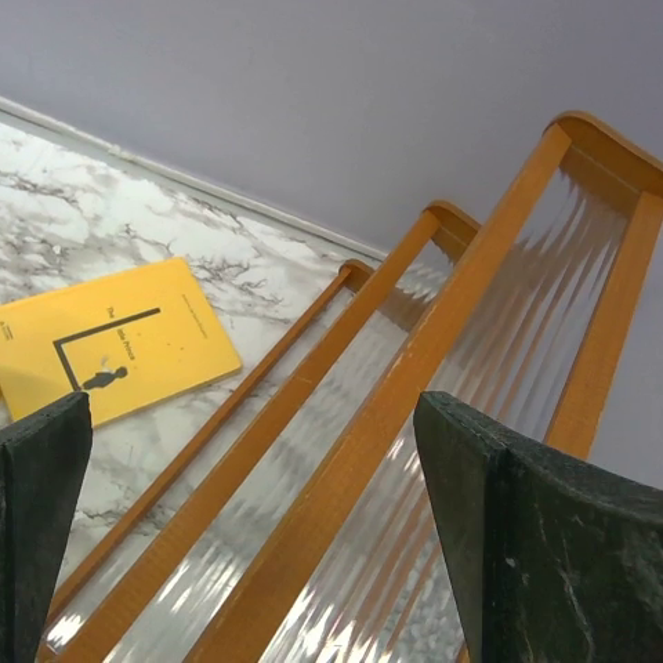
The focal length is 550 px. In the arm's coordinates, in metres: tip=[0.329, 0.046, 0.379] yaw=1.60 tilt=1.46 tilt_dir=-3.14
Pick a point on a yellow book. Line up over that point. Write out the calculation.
Yellow book: pixel (133, 337)
Spot straight below the gripper: (169, 550)
Gap right in the image ≈ -0.041 m
Gap up in the image ≈ 0.224 m
Image right, in the arm's axes = (cos(yaw), sin(yaw)) = (cos(1.60), sin(1.60)) = (-0.029, 1.000)
Image up, in the arm's axes = (-sin(yaw), cos(yaw)) = (-1.000, -0.029)
Move = gap right * image right + gap up * image up = -0.041 * (-0.029, 1.000) + 0.224 * (-1.000, -0.029) = (-0.223, -0.047) m
Goal = tip + move = (0.329, 0.046) + (-0.223, -0.047) = (0.106, -0.001) m
Distance to move = sqrt((-0.223)^2 + (-0.047)^2) = 0.228 m
Already lined up (within 0.02 m)? 0.228 >= 0.02, so no
